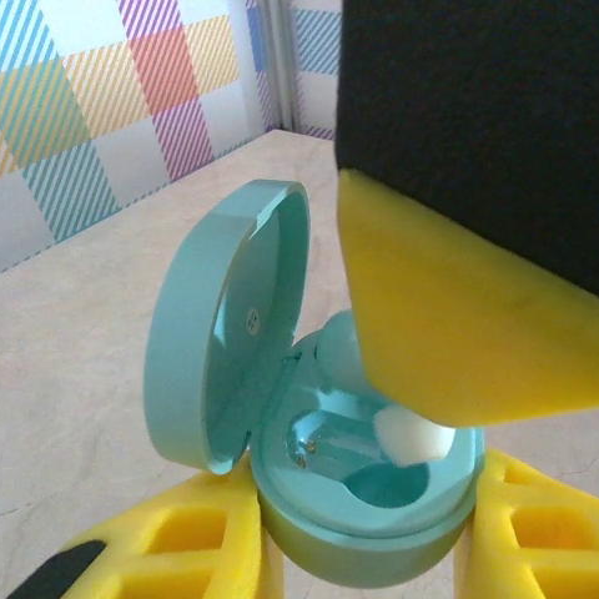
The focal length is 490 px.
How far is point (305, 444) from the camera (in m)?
0.075
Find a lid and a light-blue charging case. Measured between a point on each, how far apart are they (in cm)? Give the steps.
Lid: at (212, 325), depth ≈ 5.8 cm
Light-blue charging case: at (365, 523), depth ≈ 6.6 cm
Difference in the image plane ≈ 3.3 cm
Depth difference = 6.6 - 5.8 = 0.8 cm
Straight-line distance = √(difference in the image plane² + depth difference²) = √(3.3² + 0.8²) = 3.4 cm
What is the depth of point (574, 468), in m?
0.312
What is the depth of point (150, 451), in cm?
32.8
